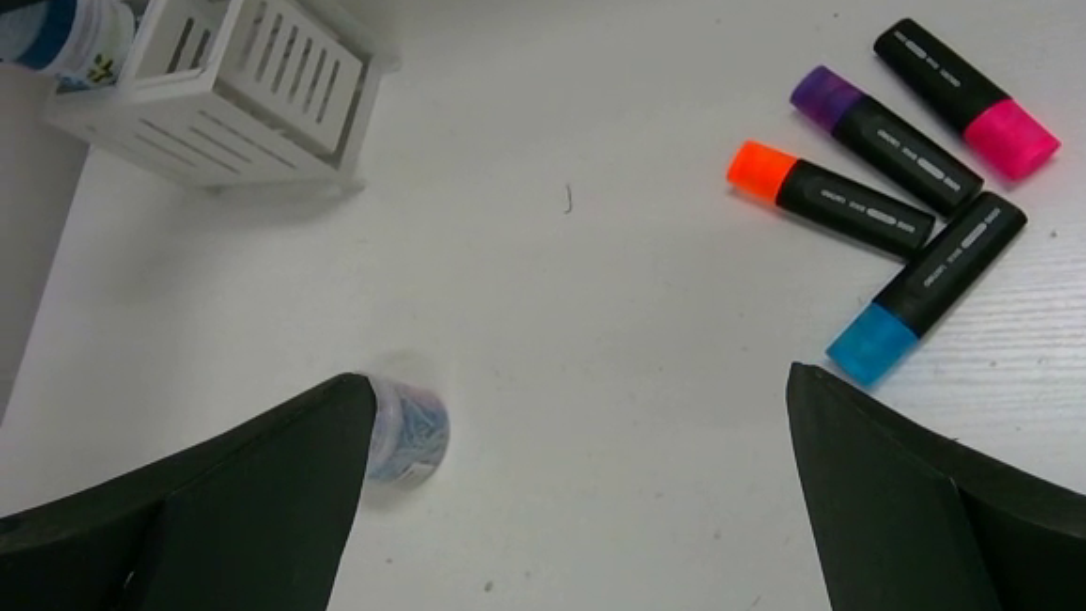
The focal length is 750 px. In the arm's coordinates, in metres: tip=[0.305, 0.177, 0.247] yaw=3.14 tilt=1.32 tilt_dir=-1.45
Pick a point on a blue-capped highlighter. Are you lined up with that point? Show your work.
Blue-capped highlighter: pixel (925, 292)
Where the gripper would land if it went straight down: (817, 513)
Gap right in the picture ≈ 0.063 m
Gap up in the picture ≈ 0.088 m
Picture right, in the arm's axes = (cos(yaw), sin(yaw)) = (cos(3.14), sin(3.14)) = (-1.000, 0.002)
Picture up, in the arm's axes = (-sin(yaw), cos(yaw)) = (-0.002, -1.000)
Move = gap right × picture right + gap up × picture up = 0.063 × (-1.000, 0.002) + 0.088 × (-0.002, -1.000) = (-0.063, -0.088) m
Target = tip + move = (0.305, 0.177) + (-0.063, -0.088) = (0.242, 0.089) m
Distance to move = √((-0.063)² + (-0.088)²) = 0.108 m
Lined up (within 0.02 m)? 0.108 ≥ 0.02, so no
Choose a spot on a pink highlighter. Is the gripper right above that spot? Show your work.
Pink highlighter: pixel (991, 123)
Where the gripper would land if it went straight down: (817, 513)
Gap right in the picture ≈ 0.105 m
Gap up in the picture ≈ 0.163 m
Picture right, in the arm's axes = (cos(yaw), sin(yaw)) = (cos(3.14), sin(3.14)) = (-1.000, 0.002)
Picture up, in the arm's axes = (-sin(yaw), cos(yaw)) = (-0.002, -1.000)
Move = gap right × picture right + gap up × picture up = 0.105 × (-1.000, 0.002) + 0.163 × (-0.002, -1.000) = (-0.105, -0.163) m
Target = tip + move = (0.305, 0.177) + (-0.105, -0.163) = (0.200, 0.014) m
Distance to move = √((-0.105)² + (-0.163)²) = 0.194 m
Lined up (within 0.02 m)? 0.194 ≥ 0.02, so no
